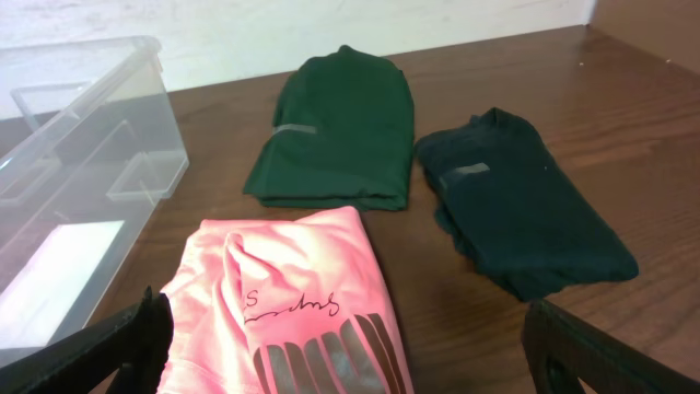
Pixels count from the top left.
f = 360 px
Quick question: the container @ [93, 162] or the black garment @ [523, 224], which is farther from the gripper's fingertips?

the container

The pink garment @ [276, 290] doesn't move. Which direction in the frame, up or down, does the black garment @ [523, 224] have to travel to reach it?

down

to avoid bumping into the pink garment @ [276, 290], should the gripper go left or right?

right

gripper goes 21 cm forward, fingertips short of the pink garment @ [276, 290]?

no

